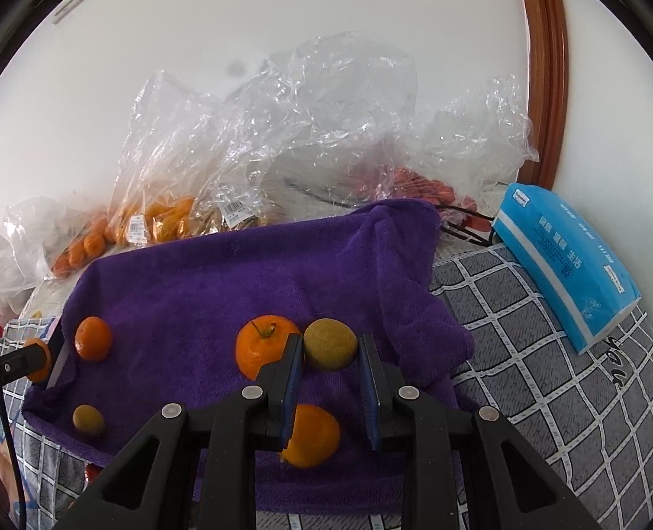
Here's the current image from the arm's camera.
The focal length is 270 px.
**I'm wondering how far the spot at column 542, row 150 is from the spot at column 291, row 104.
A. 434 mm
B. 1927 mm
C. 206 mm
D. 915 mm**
A

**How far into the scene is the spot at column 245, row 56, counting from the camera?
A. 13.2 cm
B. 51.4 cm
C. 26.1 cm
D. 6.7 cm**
C

